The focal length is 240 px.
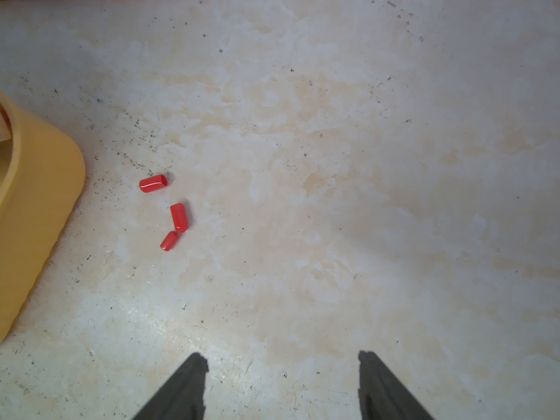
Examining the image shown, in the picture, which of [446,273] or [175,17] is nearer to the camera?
[446,273]

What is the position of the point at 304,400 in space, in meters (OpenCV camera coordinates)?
(0.021, 0.151, 0.193)

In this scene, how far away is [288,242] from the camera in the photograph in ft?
0.684

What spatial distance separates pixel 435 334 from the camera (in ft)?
0.609

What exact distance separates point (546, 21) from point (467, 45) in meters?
0.063

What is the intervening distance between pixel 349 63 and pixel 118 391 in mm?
352

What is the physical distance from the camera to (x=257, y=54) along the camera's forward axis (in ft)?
0.752

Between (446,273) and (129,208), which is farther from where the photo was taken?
(129,208)

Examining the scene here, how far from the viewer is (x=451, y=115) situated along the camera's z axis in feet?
0.663

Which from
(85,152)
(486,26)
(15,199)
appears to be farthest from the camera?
(85,152)

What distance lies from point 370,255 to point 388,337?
0.065m

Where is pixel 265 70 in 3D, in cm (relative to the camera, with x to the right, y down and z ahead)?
(-1.3, -12.1, 22.7)

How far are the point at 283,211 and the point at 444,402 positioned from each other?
0.195 m

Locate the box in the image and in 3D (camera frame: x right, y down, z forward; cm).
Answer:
[24, 203], at (-19.1, -0.4, 18.0)

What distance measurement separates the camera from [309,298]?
0.661 feet

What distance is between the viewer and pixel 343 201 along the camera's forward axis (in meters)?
0.206

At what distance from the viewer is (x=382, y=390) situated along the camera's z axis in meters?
0.069

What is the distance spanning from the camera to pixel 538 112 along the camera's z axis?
19.4cm
